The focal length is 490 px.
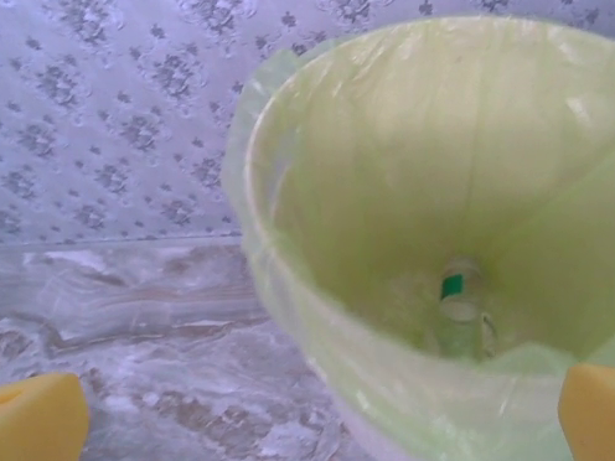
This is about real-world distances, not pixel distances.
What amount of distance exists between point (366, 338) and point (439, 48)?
243 millimetres

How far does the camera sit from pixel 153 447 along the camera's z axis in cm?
47.1

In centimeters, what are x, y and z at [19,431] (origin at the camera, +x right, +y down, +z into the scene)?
(-4.5, 3.1, 7.7)

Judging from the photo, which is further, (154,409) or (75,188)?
(75,188)

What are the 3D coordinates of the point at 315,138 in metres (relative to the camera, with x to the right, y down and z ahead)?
(0.006, -0.065, 0.338)

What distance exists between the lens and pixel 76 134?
512mm

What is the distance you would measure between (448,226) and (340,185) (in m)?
0.135

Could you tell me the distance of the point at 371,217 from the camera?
46.1 cm

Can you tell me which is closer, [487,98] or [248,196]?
[248,196]

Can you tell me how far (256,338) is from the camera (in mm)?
530

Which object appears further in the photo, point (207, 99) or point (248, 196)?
point (207, 99)

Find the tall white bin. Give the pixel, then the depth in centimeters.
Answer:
(257, 202), 24.7 centimeters

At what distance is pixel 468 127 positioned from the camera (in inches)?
15.35

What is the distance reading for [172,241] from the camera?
0.627 meters

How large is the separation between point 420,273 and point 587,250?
6.87 inches

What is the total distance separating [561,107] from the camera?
1.112 ft

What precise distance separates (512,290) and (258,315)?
26.9cm

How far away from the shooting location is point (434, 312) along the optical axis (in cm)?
49.3
